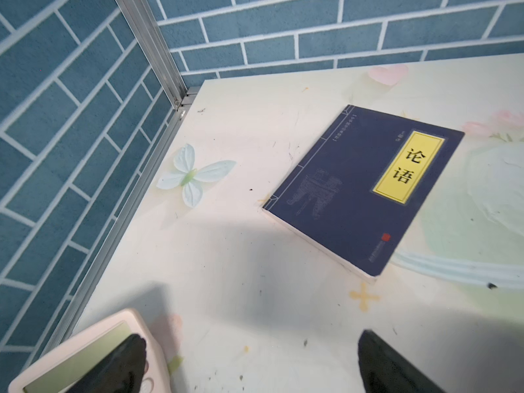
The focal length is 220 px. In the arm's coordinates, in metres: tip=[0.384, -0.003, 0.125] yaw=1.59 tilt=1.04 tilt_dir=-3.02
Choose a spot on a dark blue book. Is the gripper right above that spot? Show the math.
Dark blue book: pixel (350, 198)
Spot straight below the gripper: (275, 344)
Offset right in the image ≈ 0.086 m
Offset up in the image ≈ 0.119 m
Image right, in the arm's axes = (cos(yaw), sin(yaw)) = (cos(1.59), sin(1.59)) = (-0.019, 1.000)
Image up, in the arm's axes = (-sin(yaw), cos(yaw)) = (-1.000, -0.019)
Move = offset right · image right + offset up · image up = 0.086 · (-0.019, 1.000) + 0.119 · (-1.000, -0.019) = (-0.121, 0.084) m
Goal = tip + move = (0.384, -0.003) + (-0.121, 0.084) = (0.263, 0.081) m
Length of the move = √((-0.121)² + 0.084²) = 0.147 m
Lined up (within 0.02 m)? 0.147 ≥ 0.02, so no
